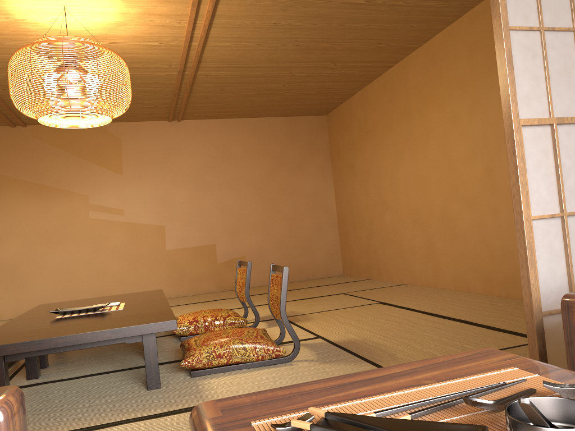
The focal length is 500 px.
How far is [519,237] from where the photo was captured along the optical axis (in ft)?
5.00

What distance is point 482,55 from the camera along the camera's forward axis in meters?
4.23

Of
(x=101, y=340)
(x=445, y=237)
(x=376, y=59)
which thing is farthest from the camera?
(x=376, y=59)

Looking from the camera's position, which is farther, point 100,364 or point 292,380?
point 100,364

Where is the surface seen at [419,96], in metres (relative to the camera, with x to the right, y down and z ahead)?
(1.38, -1.35, 5.20)

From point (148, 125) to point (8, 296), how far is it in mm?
2891

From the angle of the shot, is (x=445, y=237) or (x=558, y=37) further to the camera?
(x=445, y=237)

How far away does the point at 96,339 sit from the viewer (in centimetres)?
241

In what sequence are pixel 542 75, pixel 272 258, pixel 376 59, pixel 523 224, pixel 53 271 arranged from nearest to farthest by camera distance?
1. pixel 523 224
2. pixel 542 75
3. pixel 376 59
4. pixel 53 271
5. pixel 272 258

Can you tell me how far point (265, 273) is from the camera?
7353 mm

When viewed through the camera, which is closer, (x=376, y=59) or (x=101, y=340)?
(x=101, y=340)

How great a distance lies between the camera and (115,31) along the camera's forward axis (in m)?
4.01

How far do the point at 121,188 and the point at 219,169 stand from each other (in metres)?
1.39

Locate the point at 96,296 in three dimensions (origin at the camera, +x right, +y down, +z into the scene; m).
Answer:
(-2.57, 0.95, 6.69)

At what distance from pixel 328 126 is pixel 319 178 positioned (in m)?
0.82

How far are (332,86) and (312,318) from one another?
323cm

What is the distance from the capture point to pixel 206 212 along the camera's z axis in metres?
7.15

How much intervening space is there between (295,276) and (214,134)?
2.41 metres

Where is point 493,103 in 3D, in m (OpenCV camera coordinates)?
(1.72, -1.02, 4.16)

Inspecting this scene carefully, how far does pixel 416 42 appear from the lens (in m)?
4.98

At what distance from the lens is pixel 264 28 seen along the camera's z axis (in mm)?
4269

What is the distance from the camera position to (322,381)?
77 cm

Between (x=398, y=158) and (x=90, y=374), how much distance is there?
404cm
